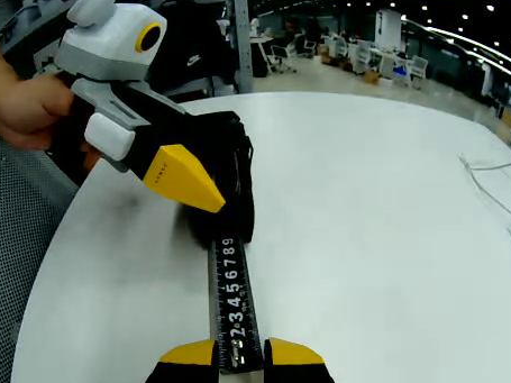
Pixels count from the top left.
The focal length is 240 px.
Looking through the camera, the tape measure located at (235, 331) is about 11.3 centimetres away.
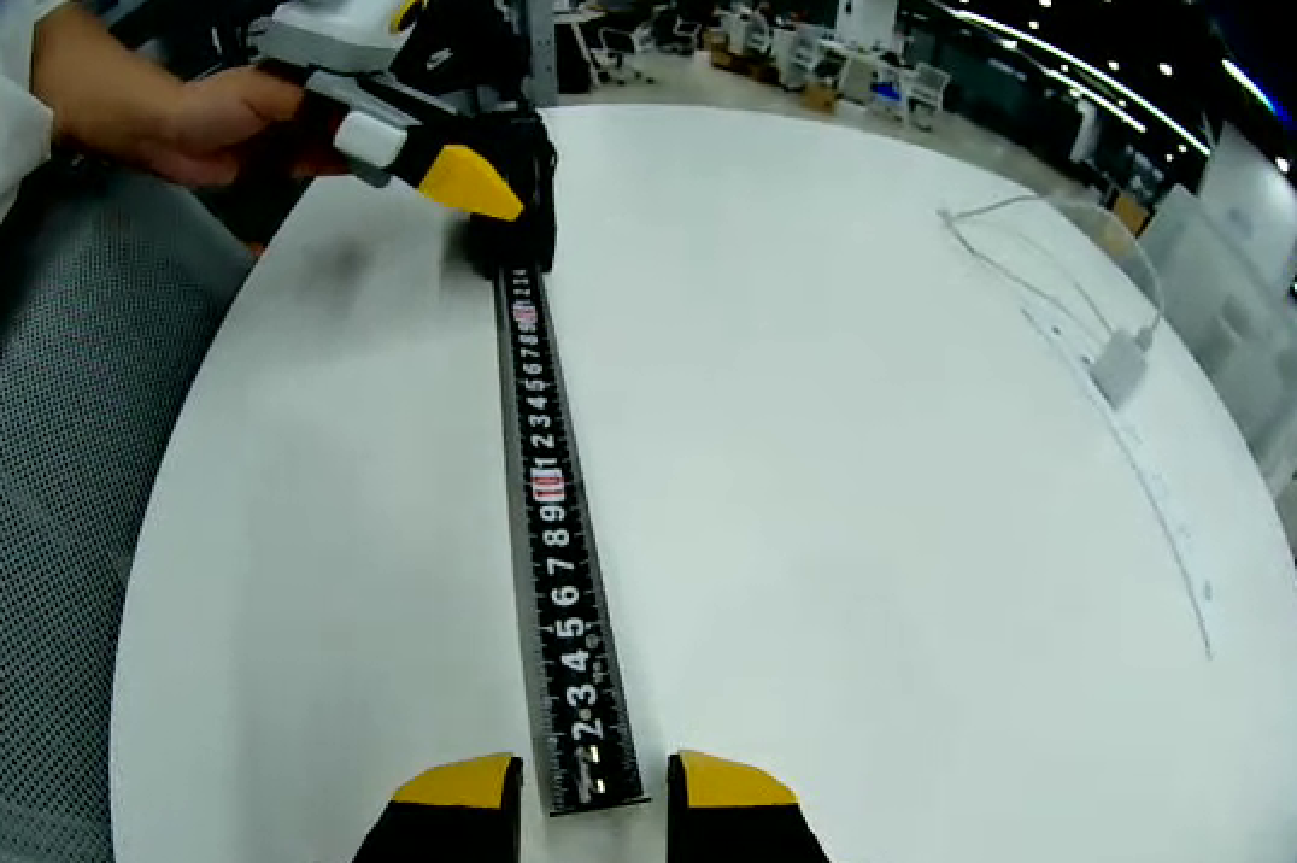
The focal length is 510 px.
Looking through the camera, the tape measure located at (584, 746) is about 12.4 centimetres away.
